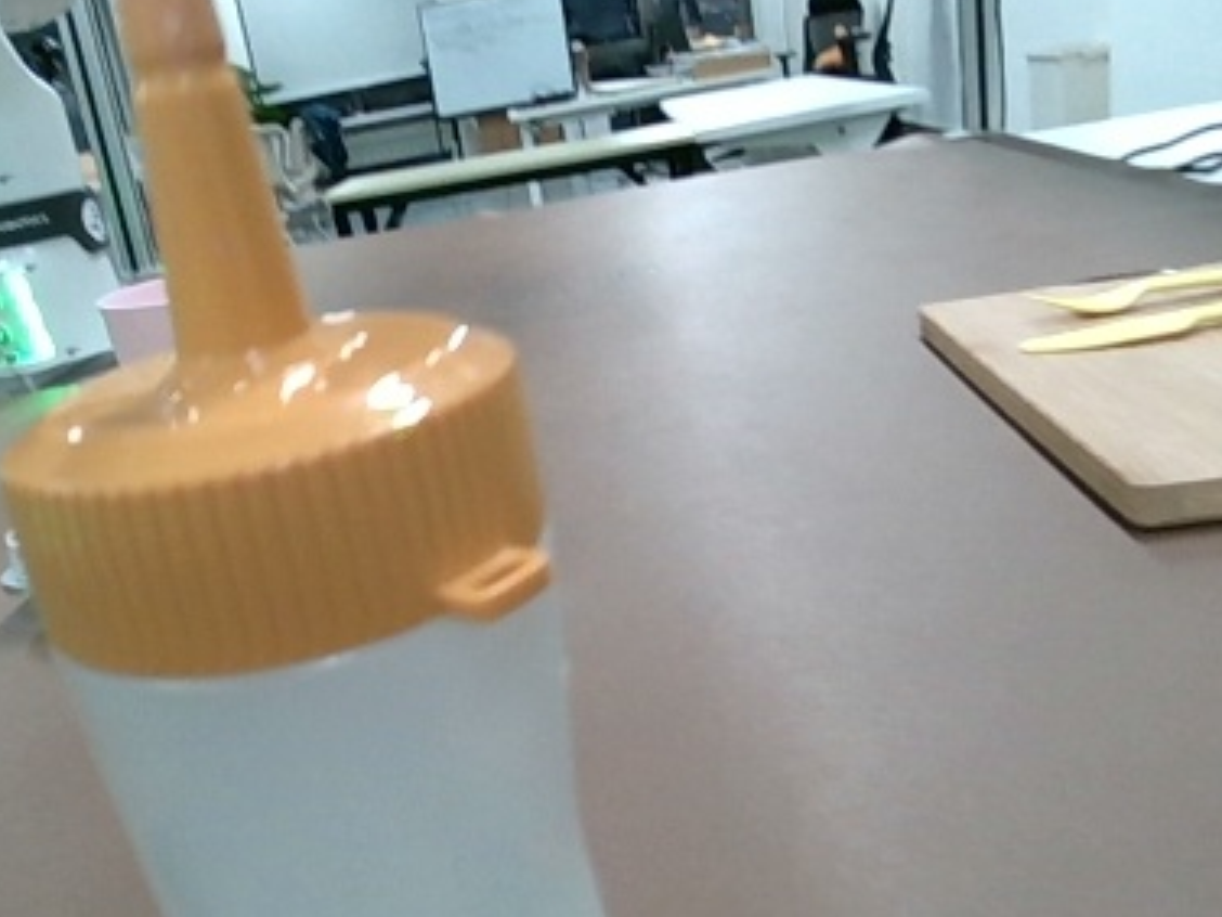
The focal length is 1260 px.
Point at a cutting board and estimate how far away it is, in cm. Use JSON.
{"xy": [1181, 434], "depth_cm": 47.0}
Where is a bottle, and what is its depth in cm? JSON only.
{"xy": [277, 525], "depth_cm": 10.2}
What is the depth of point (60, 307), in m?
1.11
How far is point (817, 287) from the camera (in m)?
0.90
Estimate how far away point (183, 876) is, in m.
0.12
